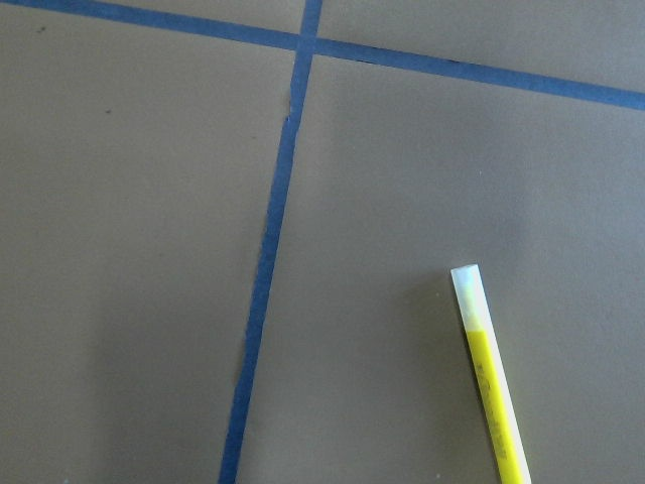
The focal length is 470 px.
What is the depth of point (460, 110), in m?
0.277
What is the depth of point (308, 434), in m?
0.271
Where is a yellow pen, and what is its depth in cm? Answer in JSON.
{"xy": [467, 279], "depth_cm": 26.7}
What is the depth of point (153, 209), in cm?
27.5
